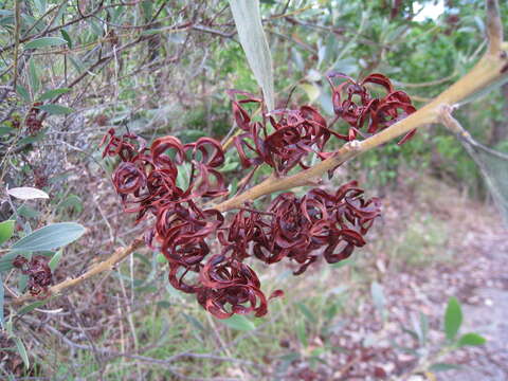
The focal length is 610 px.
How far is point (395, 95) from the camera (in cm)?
42.1
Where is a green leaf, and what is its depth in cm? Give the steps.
Location: (50, 237)
Opposite edges: (11, 249), (84, 228)
Size in the image = √((84 − 11)² + (249 − 228)²) = 76 px
Actual size ≈ 5.5 cm
Distance from the camera = focal length × actual size ÷ size in the image = 610 × 5.5 ÷ 76 = 44.1 cm
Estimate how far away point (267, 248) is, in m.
0.42
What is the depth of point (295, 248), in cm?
41.2
